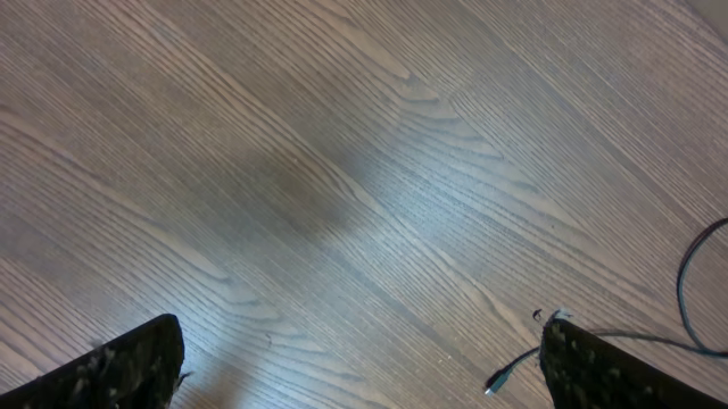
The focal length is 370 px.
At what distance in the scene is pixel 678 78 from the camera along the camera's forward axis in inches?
15.78

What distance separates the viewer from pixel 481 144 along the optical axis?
0.391 m

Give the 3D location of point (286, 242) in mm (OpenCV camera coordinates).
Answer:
(-83, 39, 385)

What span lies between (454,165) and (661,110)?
240mm

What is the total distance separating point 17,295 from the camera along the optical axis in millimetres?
369

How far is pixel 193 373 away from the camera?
391mm

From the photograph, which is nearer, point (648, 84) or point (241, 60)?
point (241, 60)

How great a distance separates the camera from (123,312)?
0.379m

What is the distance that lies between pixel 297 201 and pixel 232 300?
125mm

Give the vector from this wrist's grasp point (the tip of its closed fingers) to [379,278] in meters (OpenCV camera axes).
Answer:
(0.016, 0.045, 0.301)

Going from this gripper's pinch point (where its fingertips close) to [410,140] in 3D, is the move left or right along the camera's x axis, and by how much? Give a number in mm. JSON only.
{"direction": "right", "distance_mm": 47}

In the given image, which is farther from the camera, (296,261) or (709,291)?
(709,291)

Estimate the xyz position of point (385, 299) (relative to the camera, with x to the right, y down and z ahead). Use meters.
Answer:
(0.021, 0.102, 0.399)

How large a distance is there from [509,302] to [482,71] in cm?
25.3

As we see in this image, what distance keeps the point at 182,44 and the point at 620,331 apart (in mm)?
567

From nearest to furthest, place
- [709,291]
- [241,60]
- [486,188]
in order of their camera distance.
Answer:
[241,60], [486,188], [709,291]

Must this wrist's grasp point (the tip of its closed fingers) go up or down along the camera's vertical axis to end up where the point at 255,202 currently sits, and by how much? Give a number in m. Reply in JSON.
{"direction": "up", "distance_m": 0.036}

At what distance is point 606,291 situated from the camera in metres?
0.417

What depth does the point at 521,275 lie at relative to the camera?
408 mm

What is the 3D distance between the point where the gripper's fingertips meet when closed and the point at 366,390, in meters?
0.356

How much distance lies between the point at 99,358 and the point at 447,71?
1.249 feet

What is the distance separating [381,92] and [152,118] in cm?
23.0

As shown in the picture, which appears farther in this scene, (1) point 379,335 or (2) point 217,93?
(1) point 379,335

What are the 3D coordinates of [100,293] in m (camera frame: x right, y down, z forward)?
(-0.272, 0.091, 0.375)

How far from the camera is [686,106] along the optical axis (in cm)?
40.4

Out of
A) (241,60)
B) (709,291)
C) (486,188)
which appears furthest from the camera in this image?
(709,291)

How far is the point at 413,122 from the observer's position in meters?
0.384
